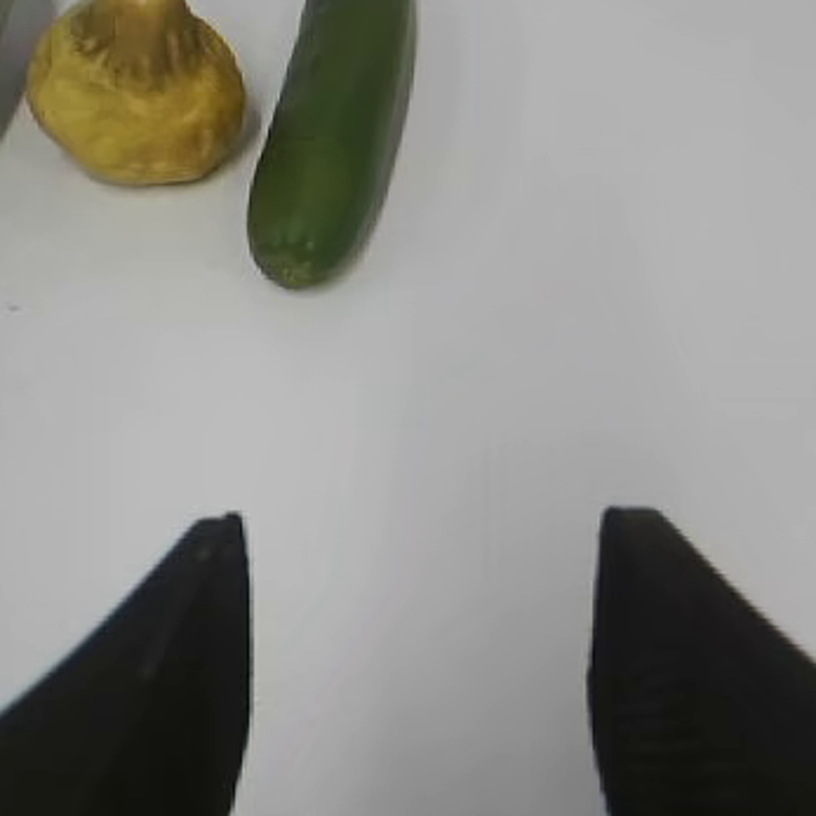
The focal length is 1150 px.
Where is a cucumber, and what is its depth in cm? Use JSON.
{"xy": [320, 182], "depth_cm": 38.5}
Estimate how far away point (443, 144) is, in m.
0.450
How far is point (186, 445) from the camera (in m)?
0.373
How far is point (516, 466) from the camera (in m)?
0.375
